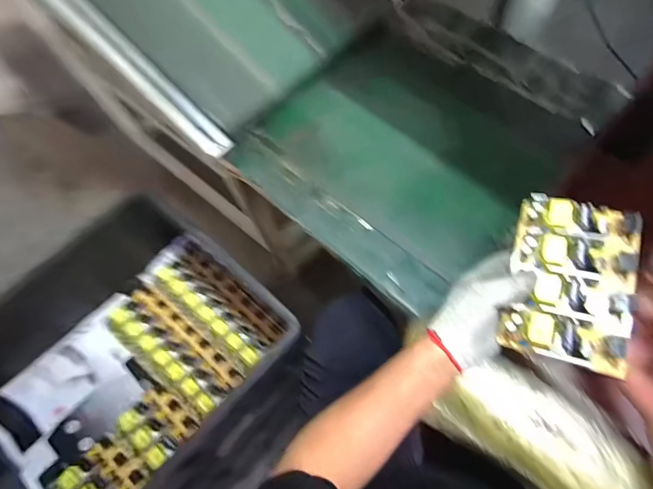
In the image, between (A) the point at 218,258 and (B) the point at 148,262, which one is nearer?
(A) the point at 218,258

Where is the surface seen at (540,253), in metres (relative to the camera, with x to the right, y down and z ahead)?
(0.254, 0.011, 0.420)

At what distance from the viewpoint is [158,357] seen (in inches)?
32.25

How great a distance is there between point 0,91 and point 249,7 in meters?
1.866

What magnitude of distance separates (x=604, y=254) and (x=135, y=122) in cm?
182.5

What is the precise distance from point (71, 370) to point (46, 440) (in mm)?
137

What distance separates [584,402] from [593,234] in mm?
225

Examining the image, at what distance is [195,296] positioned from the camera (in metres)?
0.878

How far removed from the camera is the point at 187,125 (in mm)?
641

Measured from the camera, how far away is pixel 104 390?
84.2cm

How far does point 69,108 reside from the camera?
2102 millimetres

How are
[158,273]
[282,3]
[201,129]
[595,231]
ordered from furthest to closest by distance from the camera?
[158,273] > [282,3] > [201,129] > [595,231]

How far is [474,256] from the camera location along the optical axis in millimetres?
563

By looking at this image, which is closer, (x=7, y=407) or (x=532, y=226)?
(x=532, y=226)

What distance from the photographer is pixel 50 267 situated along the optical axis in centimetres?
89.5

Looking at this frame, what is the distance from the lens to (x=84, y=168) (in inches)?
83.84

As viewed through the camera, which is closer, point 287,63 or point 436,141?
point 287,63

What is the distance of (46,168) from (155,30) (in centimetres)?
178.8

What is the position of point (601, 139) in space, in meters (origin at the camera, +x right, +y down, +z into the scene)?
(0.599, -0.229, 0.757)

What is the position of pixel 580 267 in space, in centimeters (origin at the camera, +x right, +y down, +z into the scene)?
(29.4, 2.7, 40.6)

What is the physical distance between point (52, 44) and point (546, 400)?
6.352 feet

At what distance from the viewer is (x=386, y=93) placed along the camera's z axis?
0.948 meters

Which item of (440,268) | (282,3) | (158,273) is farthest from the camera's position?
(158,273)
